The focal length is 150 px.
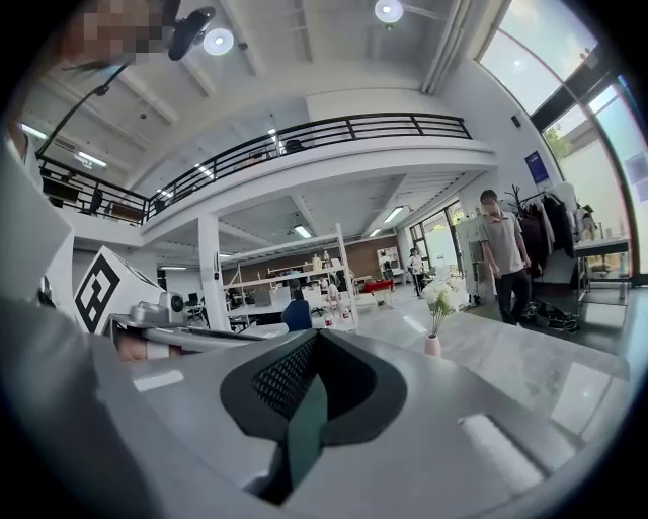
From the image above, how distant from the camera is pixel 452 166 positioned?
1.82 metres

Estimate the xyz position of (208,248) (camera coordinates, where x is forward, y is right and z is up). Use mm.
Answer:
(2037, -1735, 109)

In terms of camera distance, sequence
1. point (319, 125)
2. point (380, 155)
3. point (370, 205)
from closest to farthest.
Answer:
point (380, 155) → point (319, 125) → point (370, 205)

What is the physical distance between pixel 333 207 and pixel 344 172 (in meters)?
1.68

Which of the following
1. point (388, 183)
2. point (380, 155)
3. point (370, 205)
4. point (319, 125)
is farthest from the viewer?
point (370, 205)

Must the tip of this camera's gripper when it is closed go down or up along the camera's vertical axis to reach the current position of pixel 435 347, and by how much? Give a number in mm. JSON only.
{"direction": "down", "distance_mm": 243}

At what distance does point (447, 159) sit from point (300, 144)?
238.6 centimetres

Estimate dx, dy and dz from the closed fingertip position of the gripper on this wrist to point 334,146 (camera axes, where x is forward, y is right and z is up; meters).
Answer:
(1.715, 0.185, 1.539)

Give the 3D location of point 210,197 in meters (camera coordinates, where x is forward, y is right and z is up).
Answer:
(2.048, -1.778, 0.939)

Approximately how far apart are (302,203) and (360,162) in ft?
4.33

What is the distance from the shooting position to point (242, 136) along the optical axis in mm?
3932

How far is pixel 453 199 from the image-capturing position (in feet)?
10.72

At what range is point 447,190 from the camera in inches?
125.79

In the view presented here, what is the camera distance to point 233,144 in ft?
13.52

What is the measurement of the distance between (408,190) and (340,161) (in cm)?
220.7

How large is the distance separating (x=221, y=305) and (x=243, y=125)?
5079 millimetres

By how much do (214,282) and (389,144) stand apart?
3.23 metres

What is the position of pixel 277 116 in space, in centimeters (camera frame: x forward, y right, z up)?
(354.5, -130.0, 417.7)

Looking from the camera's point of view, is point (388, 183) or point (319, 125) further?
point (388, 183)

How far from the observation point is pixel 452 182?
2921 mm

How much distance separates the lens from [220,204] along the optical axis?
2.02m

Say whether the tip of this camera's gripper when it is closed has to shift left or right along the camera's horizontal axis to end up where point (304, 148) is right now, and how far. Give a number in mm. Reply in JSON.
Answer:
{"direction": "left", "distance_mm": 277}

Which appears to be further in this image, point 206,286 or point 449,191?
point 449,191

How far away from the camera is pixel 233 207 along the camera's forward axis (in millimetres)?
2074

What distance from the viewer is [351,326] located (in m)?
1.77

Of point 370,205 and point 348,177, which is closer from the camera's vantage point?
point 348,177

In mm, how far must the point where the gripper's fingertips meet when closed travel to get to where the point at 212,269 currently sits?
2520
